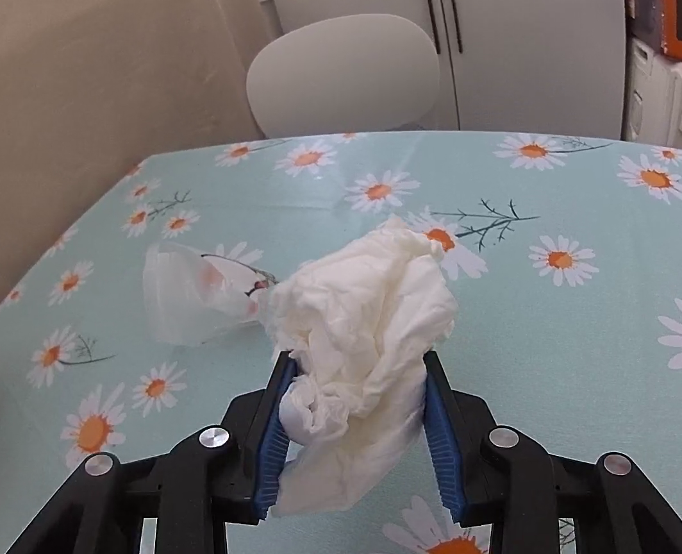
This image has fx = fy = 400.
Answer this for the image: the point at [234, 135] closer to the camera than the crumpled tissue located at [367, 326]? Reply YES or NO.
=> NO
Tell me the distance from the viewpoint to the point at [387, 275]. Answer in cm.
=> 10.4
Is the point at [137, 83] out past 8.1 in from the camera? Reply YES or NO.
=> YES
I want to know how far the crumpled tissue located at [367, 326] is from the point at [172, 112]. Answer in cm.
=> 63.8
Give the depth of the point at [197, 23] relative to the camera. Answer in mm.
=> 592
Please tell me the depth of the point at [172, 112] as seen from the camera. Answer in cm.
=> 58.6
